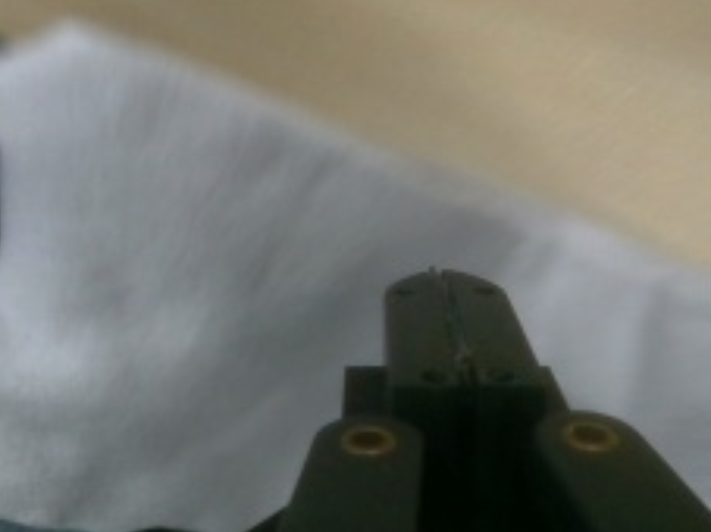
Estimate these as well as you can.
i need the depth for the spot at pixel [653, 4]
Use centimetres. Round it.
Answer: 15
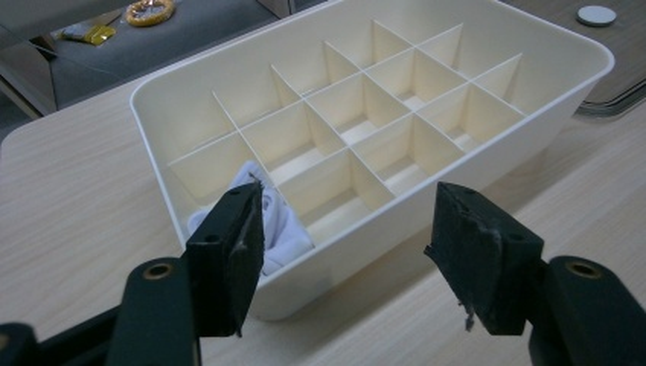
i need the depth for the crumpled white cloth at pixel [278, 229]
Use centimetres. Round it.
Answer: 20
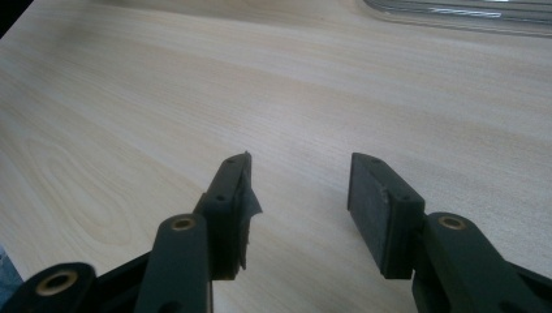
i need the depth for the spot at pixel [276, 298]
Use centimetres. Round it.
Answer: 12
